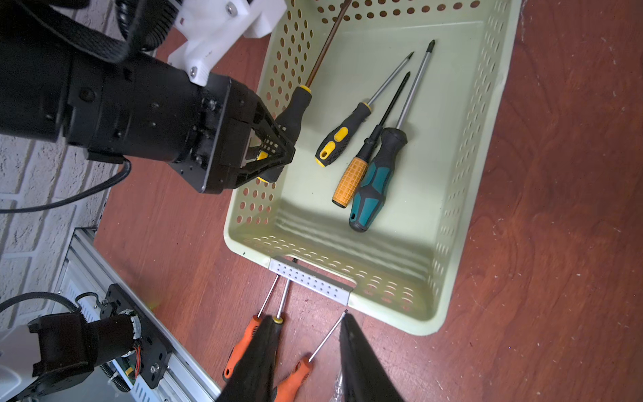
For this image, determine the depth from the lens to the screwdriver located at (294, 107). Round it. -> About 22 centimeters.
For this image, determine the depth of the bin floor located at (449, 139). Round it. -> About 24 centimeters.
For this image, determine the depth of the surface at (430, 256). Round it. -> About 24 centimeters.
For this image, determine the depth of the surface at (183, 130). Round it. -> About 13 centimeters.
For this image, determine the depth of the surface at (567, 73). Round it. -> About 21 centimeters.
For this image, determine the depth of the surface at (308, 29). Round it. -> About 28 centimeters.
